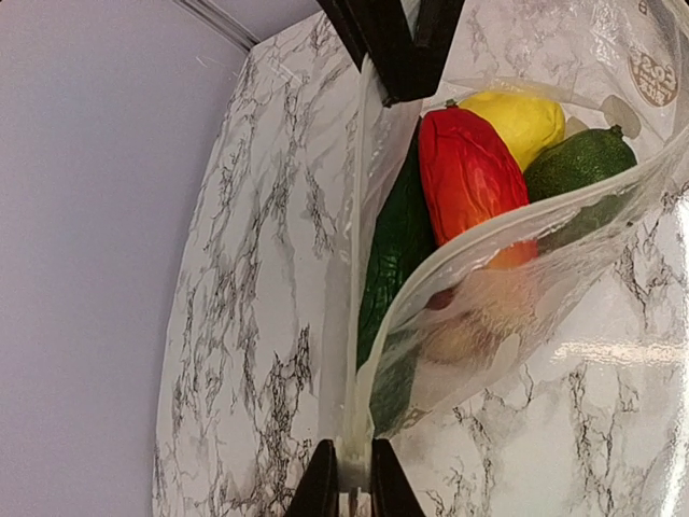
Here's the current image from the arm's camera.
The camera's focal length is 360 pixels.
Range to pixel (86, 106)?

Roughly 17.4 in.

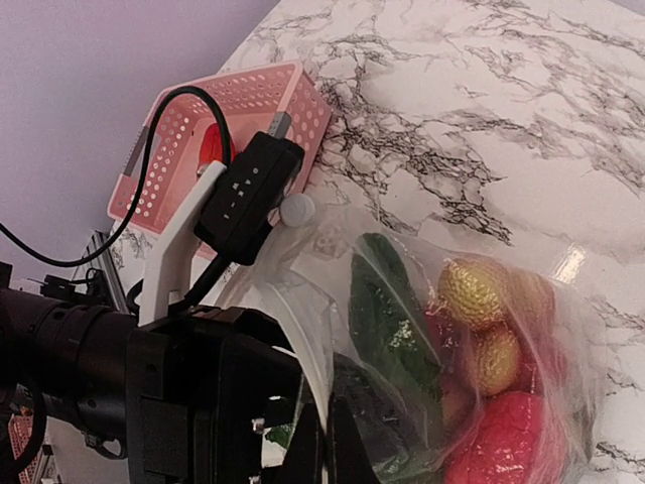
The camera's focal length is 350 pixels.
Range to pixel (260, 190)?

Roughly 5.0 in.

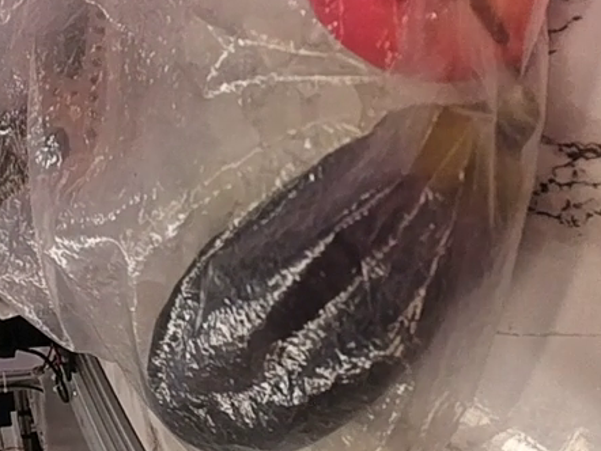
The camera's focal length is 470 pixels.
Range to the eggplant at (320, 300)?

Roughly 4.2 in.

